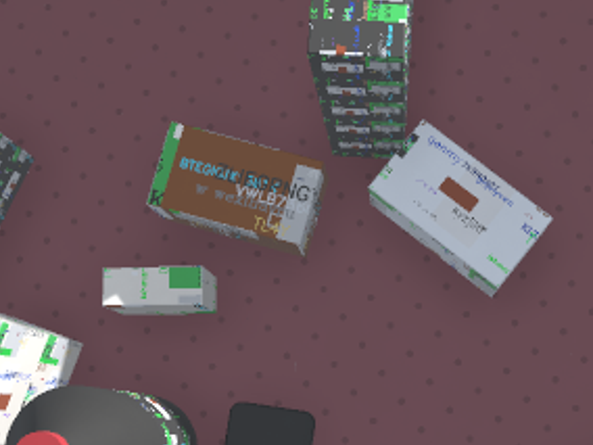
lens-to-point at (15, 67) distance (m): 1.119
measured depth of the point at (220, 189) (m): 1.014
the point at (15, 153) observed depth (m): 1.059
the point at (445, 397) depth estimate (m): 1.050
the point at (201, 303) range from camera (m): 1.000
